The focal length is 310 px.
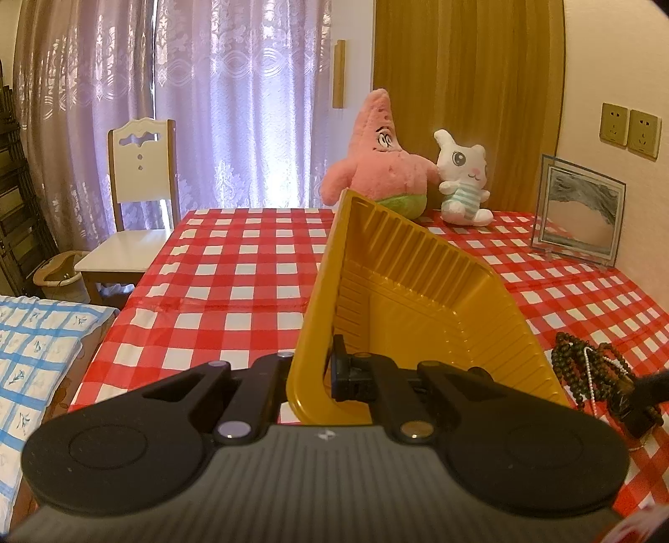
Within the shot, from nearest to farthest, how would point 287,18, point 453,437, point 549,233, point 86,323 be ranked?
point 453,437, point 549,233, point 86,323, point 287,18

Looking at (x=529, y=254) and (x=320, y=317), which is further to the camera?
(x=529, y=254)

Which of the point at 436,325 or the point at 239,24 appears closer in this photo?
the point at 436,325

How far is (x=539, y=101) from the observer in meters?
0.54

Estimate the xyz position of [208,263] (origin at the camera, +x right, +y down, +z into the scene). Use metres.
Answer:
(-0.164, -0.002, 0.414)

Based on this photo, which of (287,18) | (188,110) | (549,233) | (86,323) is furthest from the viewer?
(188,110)

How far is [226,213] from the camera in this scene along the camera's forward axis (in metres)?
0.58

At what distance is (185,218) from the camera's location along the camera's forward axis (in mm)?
548

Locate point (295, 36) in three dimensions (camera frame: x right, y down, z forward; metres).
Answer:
(-0.136, -0.995, 1.086)

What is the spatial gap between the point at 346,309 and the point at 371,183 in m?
0.29

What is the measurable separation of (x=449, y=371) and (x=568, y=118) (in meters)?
0.82

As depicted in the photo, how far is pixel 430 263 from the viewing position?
33.6 centimetres

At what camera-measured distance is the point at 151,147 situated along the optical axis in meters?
1.18

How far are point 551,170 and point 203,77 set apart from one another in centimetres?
136.2

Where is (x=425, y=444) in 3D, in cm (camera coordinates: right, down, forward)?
(2.0, 3.7, 5.5)

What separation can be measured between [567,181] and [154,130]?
1487 millimetres

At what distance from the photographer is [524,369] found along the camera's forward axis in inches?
8.34

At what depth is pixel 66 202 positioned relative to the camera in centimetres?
131.8

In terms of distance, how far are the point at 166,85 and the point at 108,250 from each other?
0.80 m

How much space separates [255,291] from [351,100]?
24.13 inches

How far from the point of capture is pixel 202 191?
1.38 m

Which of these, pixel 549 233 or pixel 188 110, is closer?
pixel 549 233

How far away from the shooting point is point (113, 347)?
0.26 meters
